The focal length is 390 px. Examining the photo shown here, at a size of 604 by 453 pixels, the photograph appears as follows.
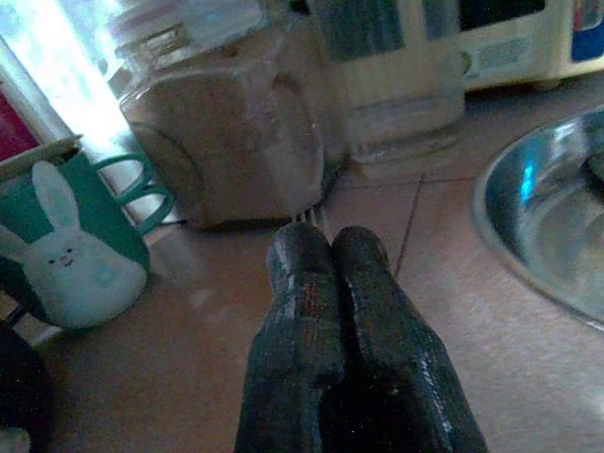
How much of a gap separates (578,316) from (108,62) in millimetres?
269

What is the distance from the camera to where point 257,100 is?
20.5cm

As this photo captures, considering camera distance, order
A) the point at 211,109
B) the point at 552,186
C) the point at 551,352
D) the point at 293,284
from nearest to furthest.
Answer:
the point at 293,284 < the point at 551,352 < the point at 552,186 < the point at 211,109

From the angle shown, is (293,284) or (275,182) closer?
(293,284)

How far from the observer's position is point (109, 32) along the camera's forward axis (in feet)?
0.694

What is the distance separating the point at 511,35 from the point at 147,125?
0.243m

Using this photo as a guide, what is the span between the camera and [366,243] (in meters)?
0.090

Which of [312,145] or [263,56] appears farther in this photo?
[312,145]

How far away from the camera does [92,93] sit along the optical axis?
0.250 m

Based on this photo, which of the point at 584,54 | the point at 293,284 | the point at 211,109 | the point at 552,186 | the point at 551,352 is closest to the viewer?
the point at 293,284

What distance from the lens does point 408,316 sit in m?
0.065

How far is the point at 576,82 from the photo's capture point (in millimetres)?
268

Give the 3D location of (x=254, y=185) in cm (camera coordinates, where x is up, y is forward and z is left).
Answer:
(2.5, 23.4, 3.2)

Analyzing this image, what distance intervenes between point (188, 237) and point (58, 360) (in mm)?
107

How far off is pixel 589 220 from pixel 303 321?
167mm

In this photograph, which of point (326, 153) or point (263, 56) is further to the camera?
point (326, 153)

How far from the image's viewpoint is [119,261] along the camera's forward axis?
0.730 ft

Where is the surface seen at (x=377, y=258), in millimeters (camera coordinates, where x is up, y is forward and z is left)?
(-7, 83, -15)

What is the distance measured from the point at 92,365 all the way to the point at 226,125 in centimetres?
15.0

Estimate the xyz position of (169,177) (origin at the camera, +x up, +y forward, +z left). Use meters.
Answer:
(0.033, 0.255, 0.092)

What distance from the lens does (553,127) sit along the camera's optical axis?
0.601 feet

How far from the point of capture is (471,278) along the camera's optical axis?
16.3 cm

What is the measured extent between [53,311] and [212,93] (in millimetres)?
149
